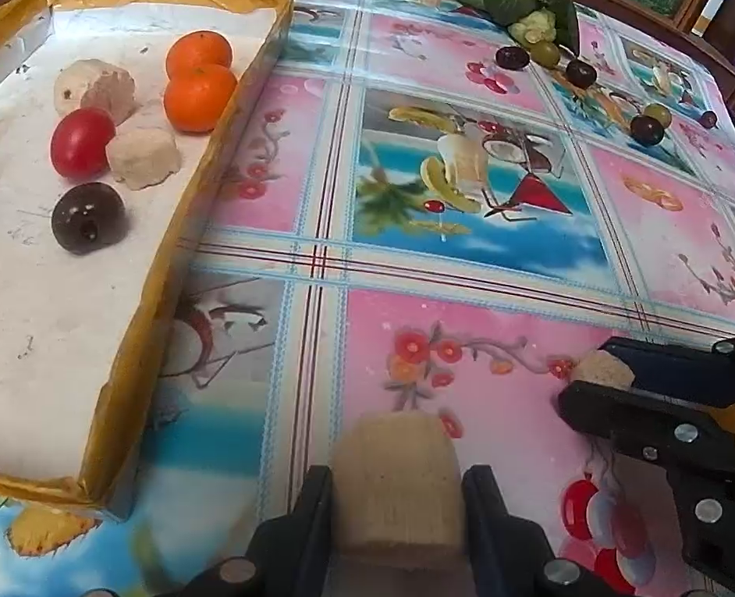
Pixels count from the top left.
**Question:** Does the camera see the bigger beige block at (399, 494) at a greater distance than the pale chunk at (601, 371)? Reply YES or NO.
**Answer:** NO

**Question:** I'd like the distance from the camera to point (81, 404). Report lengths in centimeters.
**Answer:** 12.2 centimeters

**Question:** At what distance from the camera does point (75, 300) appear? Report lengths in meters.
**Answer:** 0.143 meters

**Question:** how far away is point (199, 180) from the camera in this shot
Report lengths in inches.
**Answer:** 5.4 inches

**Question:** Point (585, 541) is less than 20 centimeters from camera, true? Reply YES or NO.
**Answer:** YES

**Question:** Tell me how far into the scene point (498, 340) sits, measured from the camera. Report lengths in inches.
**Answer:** 6.6 inches

